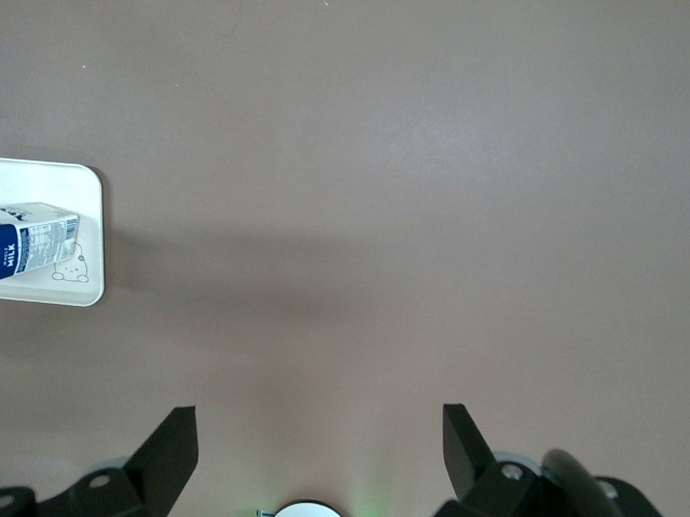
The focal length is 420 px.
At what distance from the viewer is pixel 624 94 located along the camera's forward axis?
56.1 cm

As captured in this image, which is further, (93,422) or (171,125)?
(93,422)

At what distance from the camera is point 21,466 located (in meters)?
0.72

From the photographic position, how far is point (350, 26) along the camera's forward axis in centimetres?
56.6

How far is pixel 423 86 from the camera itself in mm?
575

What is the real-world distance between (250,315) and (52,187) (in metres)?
0.35

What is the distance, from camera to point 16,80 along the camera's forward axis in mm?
603

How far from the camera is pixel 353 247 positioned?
621mm

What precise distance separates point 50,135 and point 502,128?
25.98 inches

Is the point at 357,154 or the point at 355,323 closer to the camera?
the point at 357,154

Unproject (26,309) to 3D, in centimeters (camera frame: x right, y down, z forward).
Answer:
(-51.9, 8.0, 66.8)

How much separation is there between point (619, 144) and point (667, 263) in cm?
18.8

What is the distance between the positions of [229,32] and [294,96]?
0.411ft

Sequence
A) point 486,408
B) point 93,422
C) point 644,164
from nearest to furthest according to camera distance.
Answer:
point 644,164 < point 486,408 < point 93,422

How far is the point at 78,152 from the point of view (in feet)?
2.02

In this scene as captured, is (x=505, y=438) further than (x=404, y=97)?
Yes

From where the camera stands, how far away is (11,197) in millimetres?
630

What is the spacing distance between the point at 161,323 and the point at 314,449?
32.2cm

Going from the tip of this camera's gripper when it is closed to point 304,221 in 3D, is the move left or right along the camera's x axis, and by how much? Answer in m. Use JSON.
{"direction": "left", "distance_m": 0.053}

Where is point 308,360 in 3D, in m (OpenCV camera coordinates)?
(-0.061, 0.158, 0.657)

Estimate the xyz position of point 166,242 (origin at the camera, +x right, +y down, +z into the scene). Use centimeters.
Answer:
(-27.7, -2.7, 63.5)

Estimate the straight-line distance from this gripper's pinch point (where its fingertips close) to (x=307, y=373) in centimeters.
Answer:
51.4

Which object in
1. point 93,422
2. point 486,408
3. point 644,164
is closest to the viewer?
point 644,164

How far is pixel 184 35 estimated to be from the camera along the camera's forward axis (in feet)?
1.90

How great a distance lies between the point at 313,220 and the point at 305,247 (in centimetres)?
4.2

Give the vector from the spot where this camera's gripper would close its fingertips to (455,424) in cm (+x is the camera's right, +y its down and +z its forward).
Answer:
(4.5, -0.7, -3.2)

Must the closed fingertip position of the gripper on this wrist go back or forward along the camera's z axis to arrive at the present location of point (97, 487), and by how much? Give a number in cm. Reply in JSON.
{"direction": "back", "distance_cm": 6.3}
